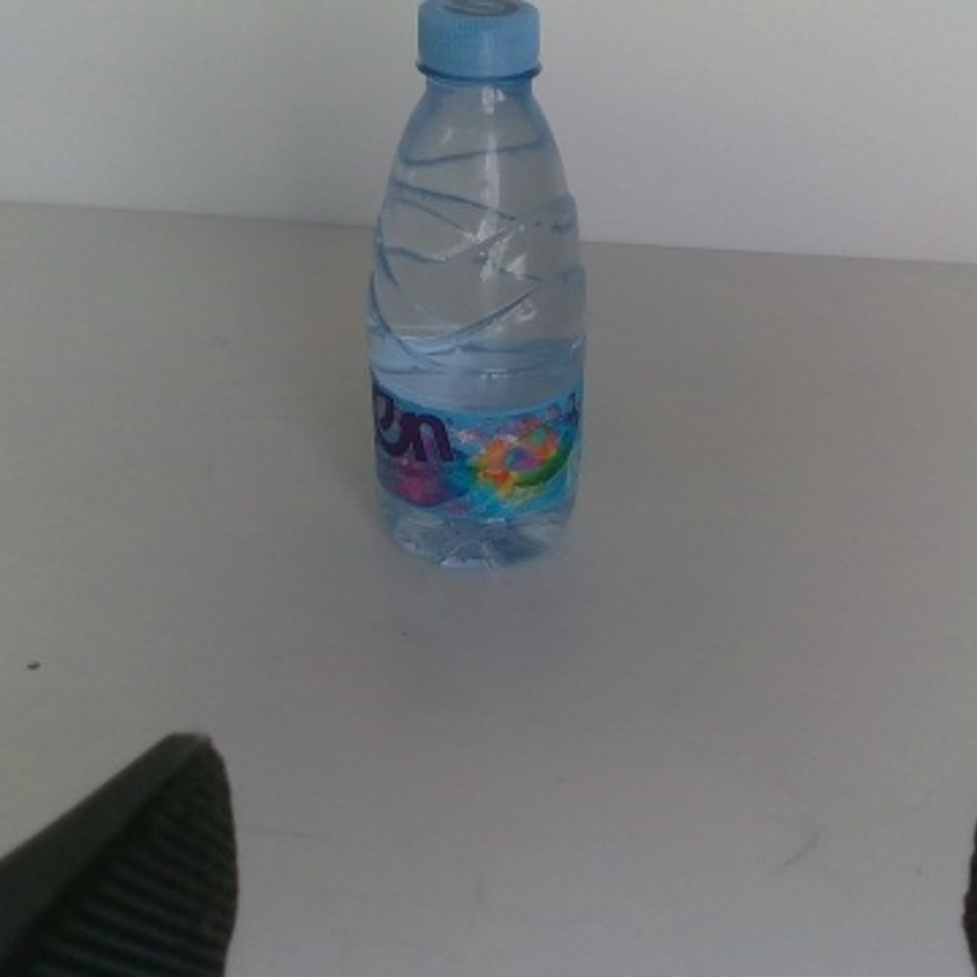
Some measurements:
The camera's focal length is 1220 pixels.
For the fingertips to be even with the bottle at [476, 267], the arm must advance 235 mm.
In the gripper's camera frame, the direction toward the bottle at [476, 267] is up.
